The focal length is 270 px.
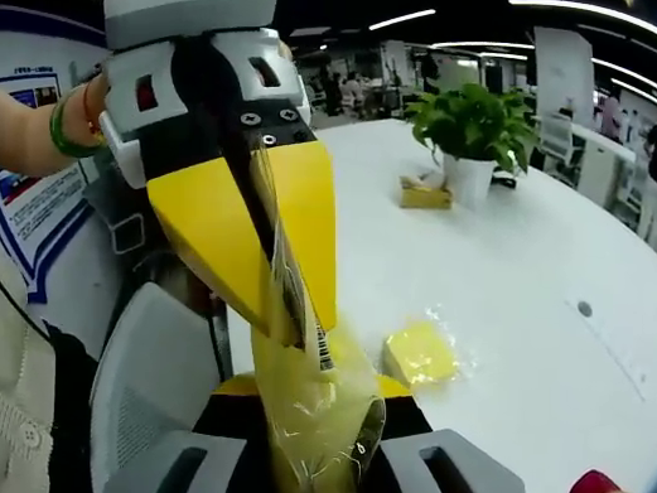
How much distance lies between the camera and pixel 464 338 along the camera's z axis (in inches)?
13.43

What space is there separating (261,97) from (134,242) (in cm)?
204.0

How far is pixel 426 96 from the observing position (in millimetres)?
569

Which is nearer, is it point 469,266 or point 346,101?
point 469,266

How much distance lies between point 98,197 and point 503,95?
87.62 inches

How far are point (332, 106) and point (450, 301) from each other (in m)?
5.264

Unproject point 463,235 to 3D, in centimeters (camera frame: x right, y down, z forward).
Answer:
(30.0, -2.7, 53.9)

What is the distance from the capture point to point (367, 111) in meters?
4.771

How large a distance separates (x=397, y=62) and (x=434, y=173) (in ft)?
16.777

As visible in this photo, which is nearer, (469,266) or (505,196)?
(469,266)

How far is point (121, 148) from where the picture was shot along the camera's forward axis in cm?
5.4

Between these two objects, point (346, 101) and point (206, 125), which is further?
point (346, 101)

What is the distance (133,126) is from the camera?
0.055 m

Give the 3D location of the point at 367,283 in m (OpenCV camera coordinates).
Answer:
(0.070, 0.064, 0.467)

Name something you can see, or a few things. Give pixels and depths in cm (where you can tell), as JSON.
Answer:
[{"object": "flat yellow bagged block", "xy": [418, 354], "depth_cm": 29.6}, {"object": "clear-bagged yellow silicone block", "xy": [313, 415]}, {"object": "white table", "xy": [512, 271], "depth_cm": 42.8}]

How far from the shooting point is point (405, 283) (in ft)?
1.486

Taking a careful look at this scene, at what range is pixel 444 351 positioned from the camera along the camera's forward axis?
0.294 m

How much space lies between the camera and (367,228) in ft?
1.983
